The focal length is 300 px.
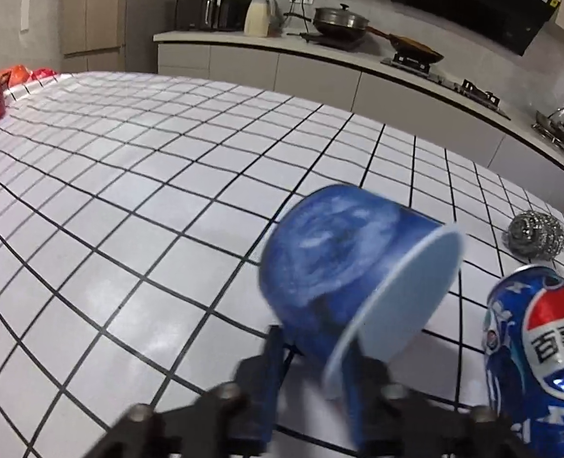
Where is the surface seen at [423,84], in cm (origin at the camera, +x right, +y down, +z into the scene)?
(64.1, -70.0, 115.8)

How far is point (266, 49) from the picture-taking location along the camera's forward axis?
4.434 feet

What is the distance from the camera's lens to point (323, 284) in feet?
0.28

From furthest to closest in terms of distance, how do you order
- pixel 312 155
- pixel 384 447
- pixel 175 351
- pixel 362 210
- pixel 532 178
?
pixel 532 178
pixel 312 155
pixel 175 351
pixel 362 210
pixel 384 447

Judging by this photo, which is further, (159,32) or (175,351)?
(159,32)

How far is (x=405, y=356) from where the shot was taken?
0.435ft

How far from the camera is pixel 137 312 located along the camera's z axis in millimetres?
135

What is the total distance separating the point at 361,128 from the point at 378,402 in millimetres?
337

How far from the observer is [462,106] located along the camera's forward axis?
114.4 cm

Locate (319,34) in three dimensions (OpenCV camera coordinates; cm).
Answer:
(19.1, -116.0, 146.5)

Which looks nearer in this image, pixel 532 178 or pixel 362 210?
pixel 362 210

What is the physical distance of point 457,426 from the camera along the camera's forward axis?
0.06 meters

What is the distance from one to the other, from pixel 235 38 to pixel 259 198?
5.074 feet

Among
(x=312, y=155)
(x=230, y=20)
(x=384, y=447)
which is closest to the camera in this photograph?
(x=384, y=447)

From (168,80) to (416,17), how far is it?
5.560 feet

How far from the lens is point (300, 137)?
30.0cm

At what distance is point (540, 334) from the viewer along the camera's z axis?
87 mm

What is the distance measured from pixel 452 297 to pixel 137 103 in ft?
1.38

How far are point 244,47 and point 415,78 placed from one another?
89.1cm

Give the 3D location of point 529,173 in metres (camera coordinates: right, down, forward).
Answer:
(1.259, -0.332, 1.116)

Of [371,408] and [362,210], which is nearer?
[371,408]

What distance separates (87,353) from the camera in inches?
4.47

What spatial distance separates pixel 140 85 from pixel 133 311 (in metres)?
0.43
